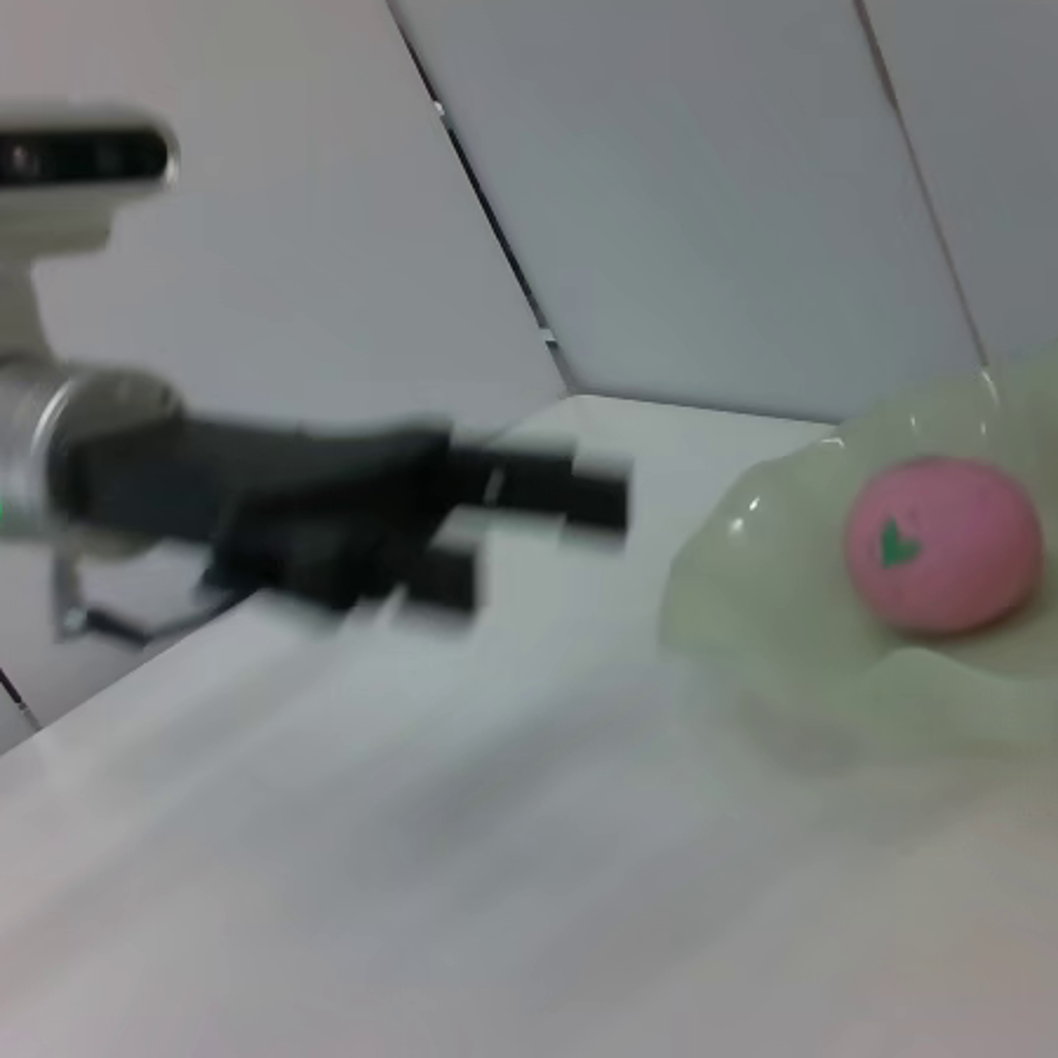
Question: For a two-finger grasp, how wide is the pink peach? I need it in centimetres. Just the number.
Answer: 6.6

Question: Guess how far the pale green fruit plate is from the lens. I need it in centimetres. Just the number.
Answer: 53.5

